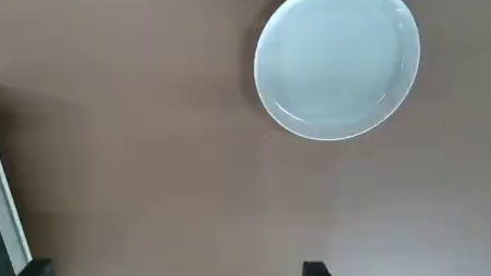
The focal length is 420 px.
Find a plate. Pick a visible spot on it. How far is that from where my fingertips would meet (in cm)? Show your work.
Where the fingertips would meet: at (180, 267), depth ≈ 15.6 cm
Plate: at (337, 57), depth ≈ 48.2 cm
Forward = object depth - fingertip depth = 48.2 - 15.6 = 32.6 cm
Right of the fingertips ≈ 16.2 cm
Down from the fingertips ≈ -13.5 cm
Total distance = √(forward² + right² + down²) = √(32.6² + 16.2² + (-13.5)²) = 38.8 cm
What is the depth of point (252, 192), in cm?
55.6
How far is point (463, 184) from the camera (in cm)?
55.5
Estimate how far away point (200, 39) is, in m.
0.477
